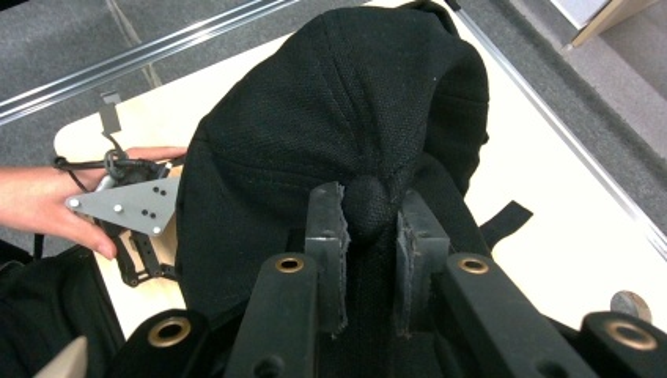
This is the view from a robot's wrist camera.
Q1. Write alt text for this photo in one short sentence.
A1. A gripper's view of a black fabric cap above a pale tabletop, with a person's hand at the left beside a grey and black mechanical device.

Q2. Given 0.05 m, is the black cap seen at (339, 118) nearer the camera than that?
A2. No

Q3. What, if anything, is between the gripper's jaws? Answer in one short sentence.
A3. Part of a black fabric item that looks like a cap is between the jaws.

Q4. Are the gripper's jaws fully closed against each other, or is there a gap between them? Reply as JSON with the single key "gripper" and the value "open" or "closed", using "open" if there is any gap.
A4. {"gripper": "open"}

